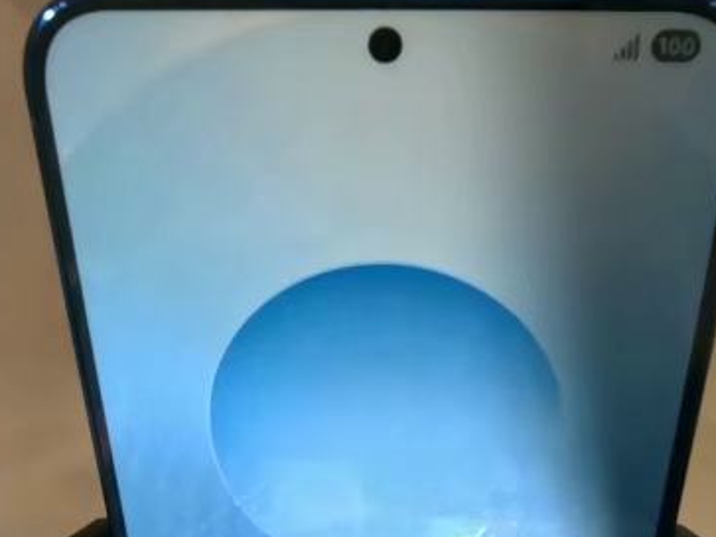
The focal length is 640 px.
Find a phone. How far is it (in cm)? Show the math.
Pixel: (393, 184)
Endpoints: (73, 336), (711, 336)
Size in pixels = 711 − 73 = 638 px
True size ≈ 7.6 cm
Distance from the camera = focal length × true size / size in pixels = 640 × 7.6 / 638 = 7.6 cm
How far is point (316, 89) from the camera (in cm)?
6.7
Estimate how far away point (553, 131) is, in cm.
6.9
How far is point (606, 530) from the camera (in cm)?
8.3
